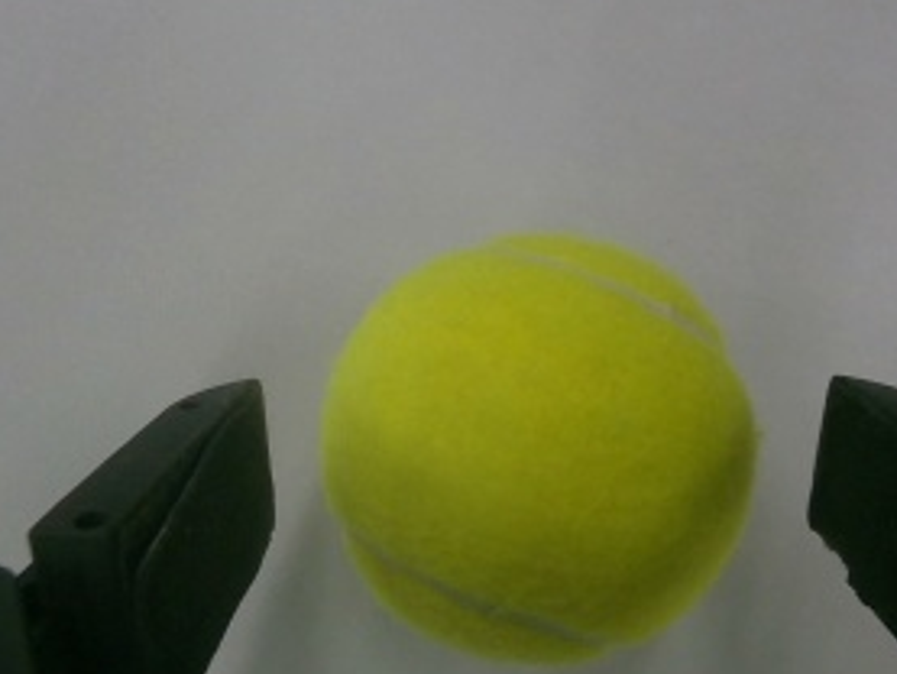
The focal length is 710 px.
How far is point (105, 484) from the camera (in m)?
0.07
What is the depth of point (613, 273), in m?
0.10
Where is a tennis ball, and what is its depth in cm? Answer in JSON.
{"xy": [535, 429], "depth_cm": 8.5}
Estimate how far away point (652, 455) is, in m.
0.09
